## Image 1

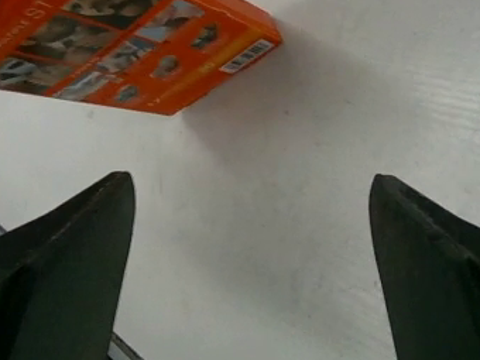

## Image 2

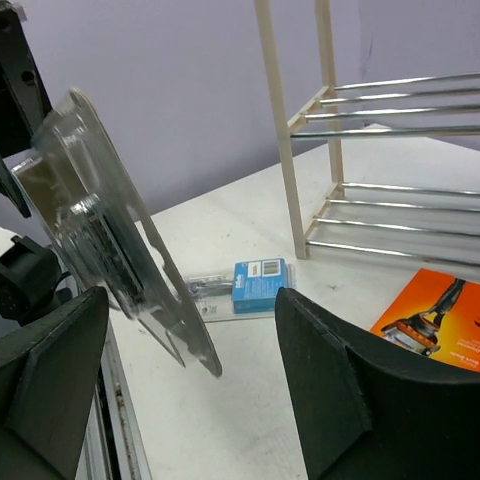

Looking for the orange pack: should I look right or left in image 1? left
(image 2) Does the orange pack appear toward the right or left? right
